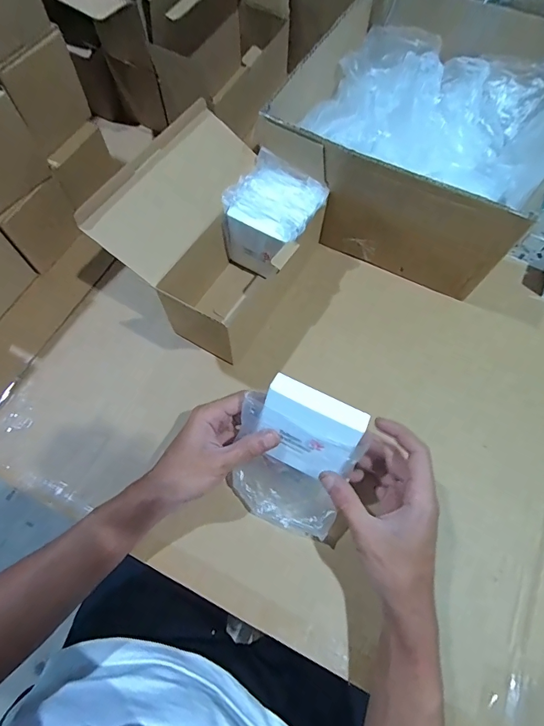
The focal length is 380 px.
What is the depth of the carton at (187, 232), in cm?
45.2
